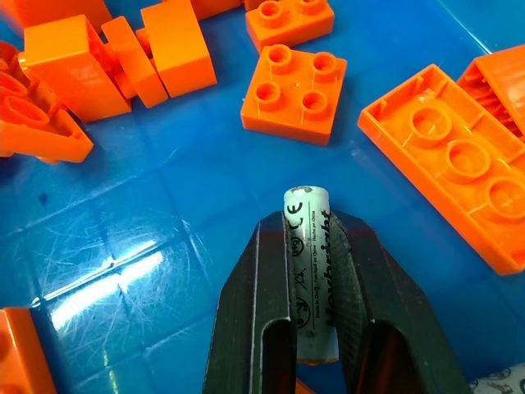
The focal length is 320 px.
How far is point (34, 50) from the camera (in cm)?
9.9
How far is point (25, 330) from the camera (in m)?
0.094
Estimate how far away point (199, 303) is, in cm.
10.1
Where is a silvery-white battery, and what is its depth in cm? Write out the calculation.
Location: (307, 205)
Opposite edges: (304, 187), (320, 362)
Span in pixels = sqrt((320 - 304)**2 + (362 - 187)**2) = 176 px
Physical span ~ 4.8 cm
Depth = focal length * physical span / span in pixels = 320 * 4.8 / 176 = 8.7 cm
